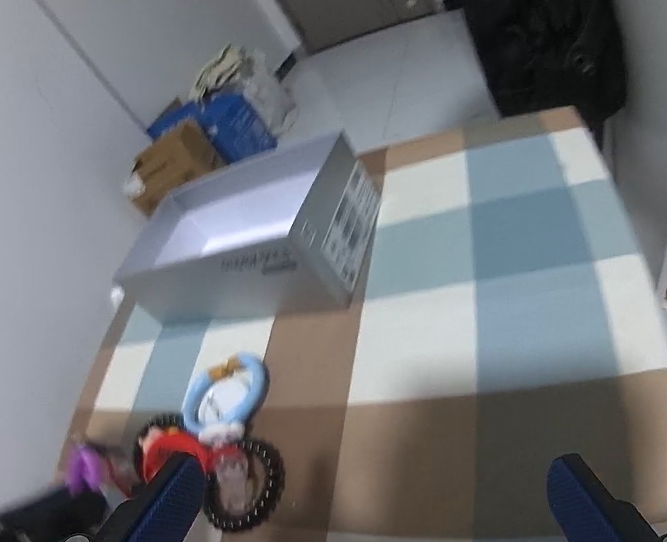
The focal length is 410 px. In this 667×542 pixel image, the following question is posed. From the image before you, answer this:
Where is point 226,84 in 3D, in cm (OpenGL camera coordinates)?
(-40.4, 69.9, -139.3)

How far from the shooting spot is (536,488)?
12.4cm

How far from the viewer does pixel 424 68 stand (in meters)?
1.50

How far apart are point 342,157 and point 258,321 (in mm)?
117

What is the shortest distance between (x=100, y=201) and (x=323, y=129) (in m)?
0.81

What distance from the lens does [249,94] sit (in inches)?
56.76

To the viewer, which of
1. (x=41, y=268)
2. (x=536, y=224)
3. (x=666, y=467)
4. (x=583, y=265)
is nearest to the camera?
(x=666, y=467)

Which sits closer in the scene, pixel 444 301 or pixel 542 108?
pixel 444 301

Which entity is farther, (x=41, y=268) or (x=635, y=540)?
(x=41, y=268)

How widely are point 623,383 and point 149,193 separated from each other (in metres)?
1.26

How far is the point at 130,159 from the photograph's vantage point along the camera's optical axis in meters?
1.25

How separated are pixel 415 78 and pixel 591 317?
152.8cm

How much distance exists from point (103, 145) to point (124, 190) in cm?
20.4

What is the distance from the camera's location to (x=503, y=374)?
0.534 ft

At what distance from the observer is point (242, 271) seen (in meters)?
0.23

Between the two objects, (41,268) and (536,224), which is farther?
(41,268)

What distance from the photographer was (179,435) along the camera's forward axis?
0.21 meters

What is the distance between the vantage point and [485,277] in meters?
0.20

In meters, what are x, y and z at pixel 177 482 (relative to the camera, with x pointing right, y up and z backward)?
(-0.039, -0.049, -0.086)

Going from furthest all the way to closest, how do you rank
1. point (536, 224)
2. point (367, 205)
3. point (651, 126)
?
point (651, 126)
point (367, 205)
point (536, 224)

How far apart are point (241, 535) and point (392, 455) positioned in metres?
0.09

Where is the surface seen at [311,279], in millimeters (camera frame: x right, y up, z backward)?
(-12, -5, -219)

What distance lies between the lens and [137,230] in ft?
4.08
